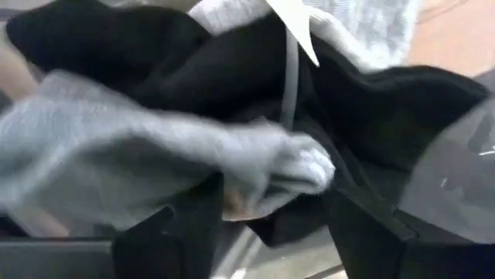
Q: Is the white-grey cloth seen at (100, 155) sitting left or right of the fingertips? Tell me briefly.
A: Hmm, left.
